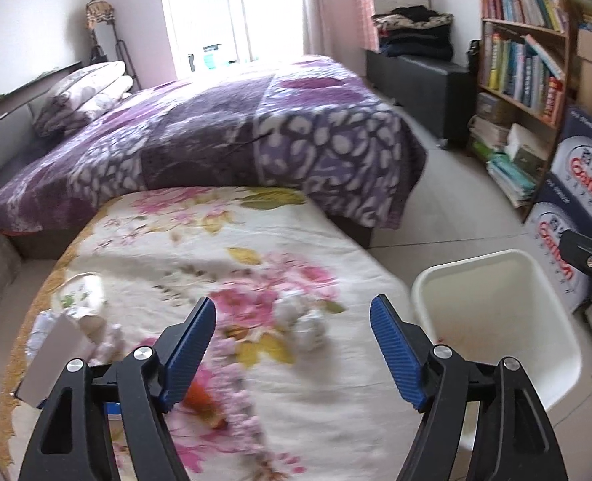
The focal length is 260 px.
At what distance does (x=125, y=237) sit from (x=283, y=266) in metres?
0.28

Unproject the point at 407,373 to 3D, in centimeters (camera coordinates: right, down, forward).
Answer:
(3.7, 4.5, 7.3)

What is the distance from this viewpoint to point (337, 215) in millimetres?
503

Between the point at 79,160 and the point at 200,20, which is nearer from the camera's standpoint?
the point at 79,160

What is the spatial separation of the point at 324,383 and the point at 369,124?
0.42 metres

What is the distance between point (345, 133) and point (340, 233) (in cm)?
18.8

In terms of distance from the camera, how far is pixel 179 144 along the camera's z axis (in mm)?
457

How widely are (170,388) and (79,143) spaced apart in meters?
1.16

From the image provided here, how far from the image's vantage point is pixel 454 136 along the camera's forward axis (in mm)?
959

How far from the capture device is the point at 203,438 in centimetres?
17.4

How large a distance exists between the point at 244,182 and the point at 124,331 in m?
0.34

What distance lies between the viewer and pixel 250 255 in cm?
32.5

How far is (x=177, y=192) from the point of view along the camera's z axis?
18.22 inches

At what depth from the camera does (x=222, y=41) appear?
190.2 centimetres

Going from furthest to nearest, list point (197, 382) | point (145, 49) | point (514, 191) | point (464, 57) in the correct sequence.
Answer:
1. point (145, 49)
2. point (464, 57)
3. point (514, 191)
4. point (197, 382)

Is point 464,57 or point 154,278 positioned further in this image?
point 464,57

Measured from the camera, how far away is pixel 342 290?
28.1 centimetres

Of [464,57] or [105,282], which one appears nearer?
[105,282]

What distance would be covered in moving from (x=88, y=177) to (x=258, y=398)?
64.0 cm

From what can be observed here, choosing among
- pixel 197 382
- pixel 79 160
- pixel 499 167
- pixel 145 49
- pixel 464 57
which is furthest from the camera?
pixel 145 49

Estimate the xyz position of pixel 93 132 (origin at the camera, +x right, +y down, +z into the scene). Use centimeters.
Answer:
(-93.5, -49.4, 84.5)

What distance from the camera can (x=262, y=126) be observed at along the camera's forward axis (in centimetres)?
44.7

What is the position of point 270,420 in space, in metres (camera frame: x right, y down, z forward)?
(-0.022, 0.159, 0.187)
